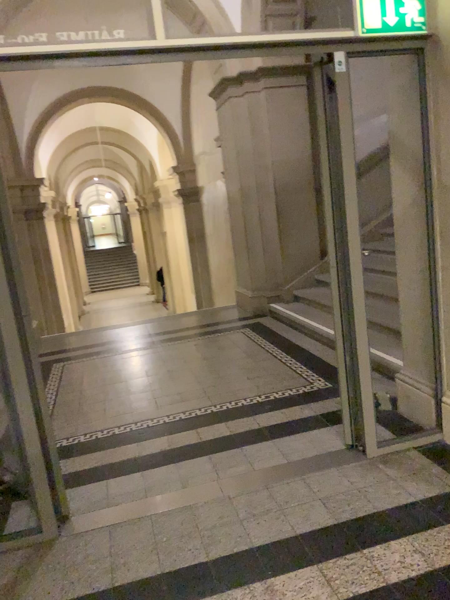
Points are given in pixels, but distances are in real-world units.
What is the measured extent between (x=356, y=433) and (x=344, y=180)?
1.41 m

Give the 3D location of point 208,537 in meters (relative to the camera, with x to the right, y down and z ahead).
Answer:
(-0.07, 1.08, 2.22)

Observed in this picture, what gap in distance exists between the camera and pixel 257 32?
90.5 inches

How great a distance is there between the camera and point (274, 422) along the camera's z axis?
3330 mm

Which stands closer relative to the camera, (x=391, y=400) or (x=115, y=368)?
(x=391, y=400)

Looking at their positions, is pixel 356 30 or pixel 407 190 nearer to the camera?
pixel 356 30

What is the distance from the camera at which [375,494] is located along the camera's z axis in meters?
2.38

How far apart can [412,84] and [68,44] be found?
1.68m

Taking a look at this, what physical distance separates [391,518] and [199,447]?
4.13 ft

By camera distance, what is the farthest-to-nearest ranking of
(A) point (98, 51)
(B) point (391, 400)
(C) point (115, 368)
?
(C) point (115, 368), (B) point (391, 400), (A) point (98, 51)

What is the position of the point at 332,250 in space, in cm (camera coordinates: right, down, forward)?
(59, -23, 271)

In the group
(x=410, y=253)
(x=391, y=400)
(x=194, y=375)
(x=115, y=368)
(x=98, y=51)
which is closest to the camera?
(x=98, y=51)

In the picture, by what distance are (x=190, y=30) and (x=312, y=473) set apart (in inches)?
89.0

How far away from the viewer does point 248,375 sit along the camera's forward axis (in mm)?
4297

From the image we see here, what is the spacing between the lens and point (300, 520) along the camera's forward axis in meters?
2.25

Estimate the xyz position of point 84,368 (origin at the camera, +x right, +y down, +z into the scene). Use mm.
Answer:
(-1390, 743, 4965)

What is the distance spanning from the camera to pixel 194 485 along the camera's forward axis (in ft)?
8.76

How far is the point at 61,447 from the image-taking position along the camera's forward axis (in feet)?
10.7

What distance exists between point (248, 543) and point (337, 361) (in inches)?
43.2

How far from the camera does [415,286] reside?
9.61 feet

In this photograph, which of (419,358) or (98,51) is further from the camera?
(419,358)

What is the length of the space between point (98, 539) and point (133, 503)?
0.28 metres

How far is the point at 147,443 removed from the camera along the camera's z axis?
3223 mm
